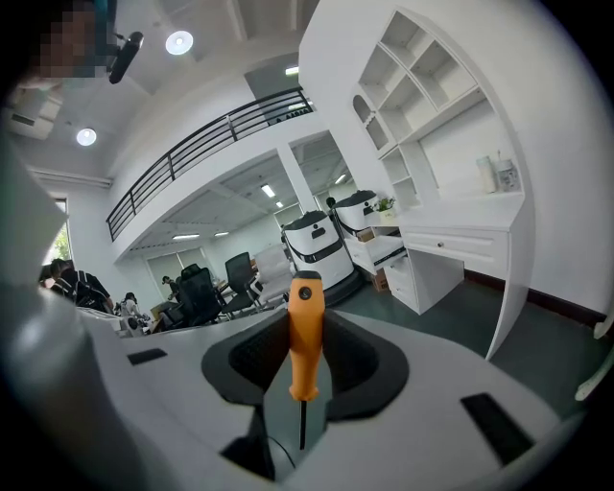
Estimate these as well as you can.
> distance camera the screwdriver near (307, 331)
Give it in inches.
3.7
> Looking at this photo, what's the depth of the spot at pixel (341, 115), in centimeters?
159.4
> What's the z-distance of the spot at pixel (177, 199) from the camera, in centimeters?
207.6
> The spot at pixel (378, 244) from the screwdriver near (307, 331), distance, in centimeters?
118.6
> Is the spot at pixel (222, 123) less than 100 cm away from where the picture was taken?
no
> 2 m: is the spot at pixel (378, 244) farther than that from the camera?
no
